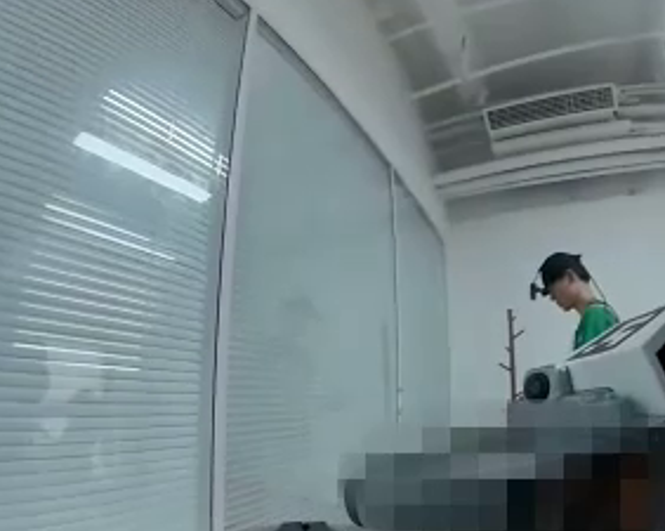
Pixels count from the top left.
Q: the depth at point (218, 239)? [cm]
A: 83.1 centimetres
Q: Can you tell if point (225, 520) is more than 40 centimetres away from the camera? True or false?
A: true
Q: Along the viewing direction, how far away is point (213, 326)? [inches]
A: 30.2 inches
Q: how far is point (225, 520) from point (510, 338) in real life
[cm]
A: 218.6 centimetres
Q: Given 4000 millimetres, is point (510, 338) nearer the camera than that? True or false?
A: true
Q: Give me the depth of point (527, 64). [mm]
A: 2427 millimetres
